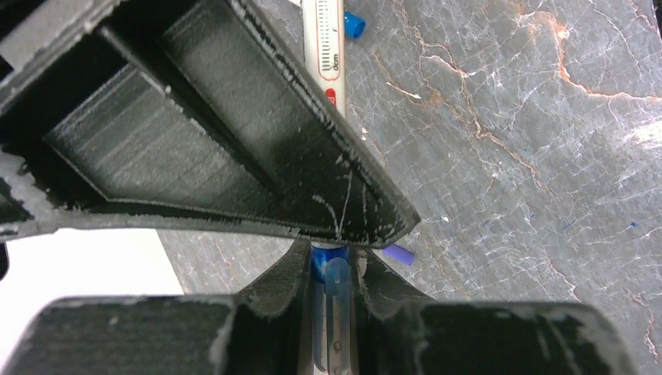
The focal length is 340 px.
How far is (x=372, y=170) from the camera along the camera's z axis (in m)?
0.083

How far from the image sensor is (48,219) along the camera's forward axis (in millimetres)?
71

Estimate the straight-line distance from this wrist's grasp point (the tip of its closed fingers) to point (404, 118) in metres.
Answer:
0.178

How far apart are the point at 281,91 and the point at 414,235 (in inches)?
10.71

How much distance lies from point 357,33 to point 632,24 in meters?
0.187

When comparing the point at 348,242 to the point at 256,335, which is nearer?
the point at 256,335

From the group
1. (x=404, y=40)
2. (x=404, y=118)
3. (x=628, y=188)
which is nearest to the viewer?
(x=628, y=188)

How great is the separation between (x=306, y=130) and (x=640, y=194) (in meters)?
0.254

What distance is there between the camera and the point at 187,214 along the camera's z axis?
0.080 m

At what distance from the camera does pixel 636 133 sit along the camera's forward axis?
0.214 metres

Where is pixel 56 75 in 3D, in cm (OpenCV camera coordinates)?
(-5.2, -2.1, 6.2)

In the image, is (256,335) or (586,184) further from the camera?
(586,184)

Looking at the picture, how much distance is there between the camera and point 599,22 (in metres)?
0.208

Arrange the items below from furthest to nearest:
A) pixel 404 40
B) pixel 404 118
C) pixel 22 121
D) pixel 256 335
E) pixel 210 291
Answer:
pixel 210 291 → pixel 404 118 → pixel 404 40 → pixel 22 121 → pixel 256 335

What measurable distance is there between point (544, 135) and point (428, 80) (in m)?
0.096

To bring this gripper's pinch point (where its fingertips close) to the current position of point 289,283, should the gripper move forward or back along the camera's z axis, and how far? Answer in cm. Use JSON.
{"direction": "back", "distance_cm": 6.5}

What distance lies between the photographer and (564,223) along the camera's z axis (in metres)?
0.252

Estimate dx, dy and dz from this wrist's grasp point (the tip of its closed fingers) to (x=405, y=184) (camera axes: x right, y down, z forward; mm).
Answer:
(66, -22, 165)

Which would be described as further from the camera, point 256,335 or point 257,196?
point 257,196

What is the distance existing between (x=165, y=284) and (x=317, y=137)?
0.681m

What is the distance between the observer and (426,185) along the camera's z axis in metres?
0.303

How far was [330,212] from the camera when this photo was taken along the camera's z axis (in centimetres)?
8.5

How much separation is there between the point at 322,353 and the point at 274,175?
0.204 ft

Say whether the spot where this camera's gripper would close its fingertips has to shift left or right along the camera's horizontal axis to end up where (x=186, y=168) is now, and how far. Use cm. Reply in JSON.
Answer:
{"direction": "left", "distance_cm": 3.4}

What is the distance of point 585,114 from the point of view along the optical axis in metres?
0.225

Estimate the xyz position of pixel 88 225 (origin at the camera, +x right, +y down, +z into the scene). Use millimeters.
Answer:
(-55, 8, 74)

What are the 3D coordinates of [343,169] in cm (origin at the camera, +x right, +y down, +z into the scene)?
(0.2, -0.5, 8.3)
